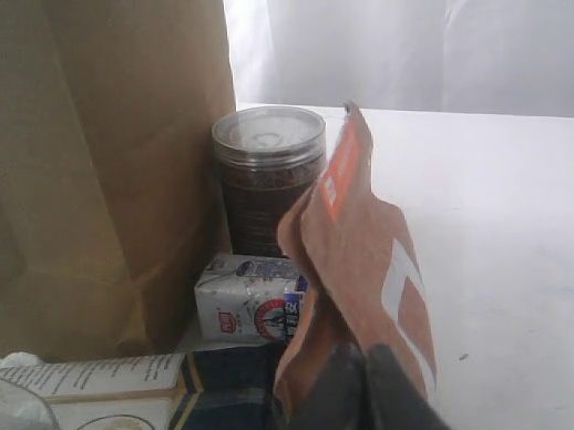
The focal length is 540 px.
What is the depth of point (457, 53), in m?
0.76
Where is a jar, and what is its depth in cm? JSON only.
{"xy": [268, 149], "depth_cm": 34.5}
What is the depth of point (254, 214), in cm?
36.5
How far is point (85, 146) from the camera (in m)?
0.27
